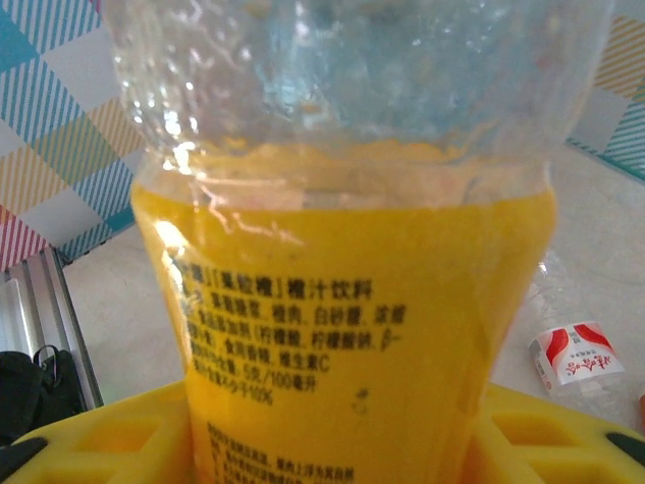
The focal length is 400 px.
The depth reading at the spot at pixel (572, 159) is 0.561 metres.
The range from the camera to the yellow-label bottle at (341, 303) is 0.049 metres.
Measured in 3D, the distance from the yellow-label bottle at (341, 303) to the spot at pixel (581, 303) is 0.489 metres.
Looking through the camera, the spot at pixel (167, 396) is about 0.077 metres away.
